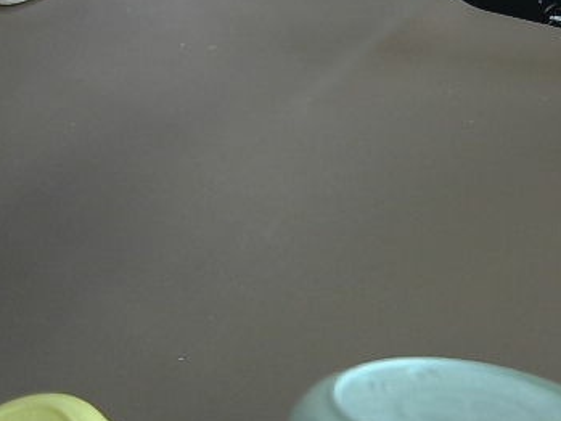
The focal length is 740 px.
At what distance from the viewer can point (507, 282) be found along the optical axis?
17.90 inches

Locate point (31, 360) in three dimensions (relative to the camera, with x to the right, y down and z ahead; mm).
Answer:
(-149, 90, 479)

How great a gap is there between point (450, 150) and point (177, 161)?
8.73 inches

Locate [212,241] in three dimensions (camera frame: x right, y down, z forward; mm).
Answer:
(-47, 21, 533)

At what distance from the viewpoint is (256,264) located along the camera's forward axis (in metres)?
0.507

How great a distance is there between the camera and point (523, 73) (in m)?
0.634

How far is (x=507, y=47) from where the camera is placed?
67.3 centimetres

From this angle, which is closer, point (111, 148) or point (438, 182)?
point (438, 182)

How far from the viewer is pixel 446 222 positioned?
19.89 inches

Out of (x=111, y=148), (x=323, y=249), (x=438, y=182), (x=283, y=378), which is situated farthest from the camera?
(x=111, y=148)

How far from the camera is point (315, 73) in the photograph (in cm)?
69.4

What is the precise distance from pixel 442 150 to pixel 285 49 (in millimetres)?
242

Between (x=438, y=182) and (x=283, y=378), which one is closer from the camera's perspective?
(x=283, y=378)

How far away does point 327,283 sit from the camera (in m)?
0.482

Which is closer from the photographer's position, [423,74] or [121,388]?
[121,388]

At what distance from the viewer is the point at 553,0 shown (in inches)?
28.06

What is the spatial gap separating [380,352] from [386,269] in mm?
67

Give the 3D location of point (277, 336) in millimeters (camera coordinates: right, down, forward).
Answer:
(-1, 75, 456)

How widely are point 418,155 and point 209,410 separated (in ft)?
0.832

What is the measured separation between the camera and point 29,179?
63.3cm

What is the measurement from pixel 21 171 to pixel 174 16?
287mm

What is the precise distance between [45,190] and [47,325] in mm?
153

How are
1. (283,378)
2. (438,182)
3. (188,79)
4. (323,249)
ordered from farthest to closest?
(188,79)
(438,182)
(323,249)
(283,378)
